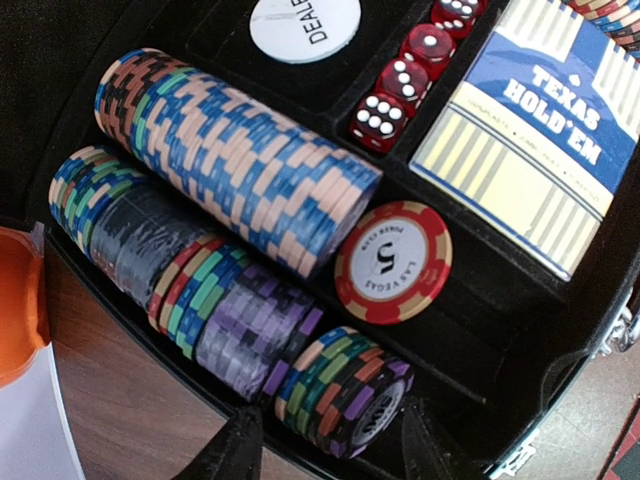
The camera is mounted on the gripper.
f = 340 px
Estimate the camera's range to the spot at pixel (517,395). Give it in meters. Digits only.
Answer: 0.092
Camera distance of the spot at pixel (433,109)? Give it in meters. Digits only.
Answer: 0.100
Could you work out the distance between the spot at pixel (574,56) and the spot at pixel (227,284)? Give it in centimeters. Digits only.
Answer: 13.8
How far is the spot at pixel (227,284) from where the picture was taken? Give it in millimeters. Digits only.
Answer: 92
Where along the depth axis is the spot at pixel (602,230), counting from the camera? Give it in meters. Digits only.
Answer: 0.087
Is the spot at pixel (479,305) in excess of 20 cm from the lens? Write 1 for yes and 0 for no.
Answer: 0
